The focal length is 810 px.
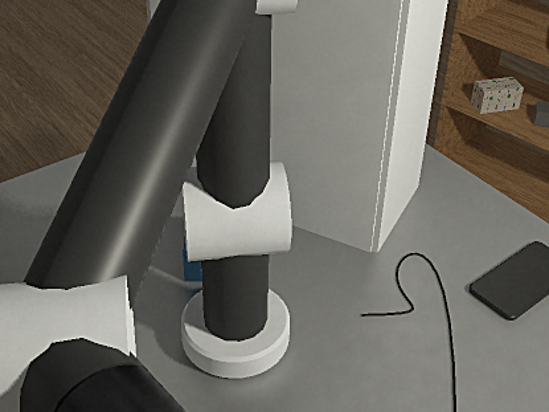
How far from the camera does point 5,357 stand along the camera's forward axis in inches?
19.62

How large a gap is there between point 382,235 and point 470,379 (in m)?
0.238

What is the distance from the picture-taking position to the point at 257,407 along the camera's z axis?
0.900m

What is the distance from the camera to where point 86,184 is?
0.563 m

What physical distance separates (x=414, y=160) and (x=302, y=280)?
240 mm

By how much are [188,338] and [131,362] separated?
435 mm

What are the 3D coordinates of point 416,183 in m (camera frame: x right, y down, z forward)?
(0.208, -0.033, 1.190)

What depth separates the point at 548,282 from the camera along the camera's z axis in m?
1.047

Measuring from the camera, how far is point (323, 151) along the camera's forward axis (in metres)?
1.035

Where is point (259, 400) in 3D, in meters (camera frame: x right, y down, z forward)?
(-0.016, 0.214, 0.907)

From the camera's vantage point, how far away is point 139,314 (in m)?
1.002

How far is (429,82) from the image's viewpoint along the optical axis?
3.501 feet

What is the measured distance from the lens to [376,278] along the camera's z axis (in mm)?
1058

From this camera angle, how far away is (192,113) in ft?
1.971

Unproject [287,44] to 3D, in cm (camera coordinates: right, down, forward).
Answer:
(1.6, -19.4, 96.6)

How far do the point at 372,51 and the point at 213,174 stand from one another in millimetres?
260
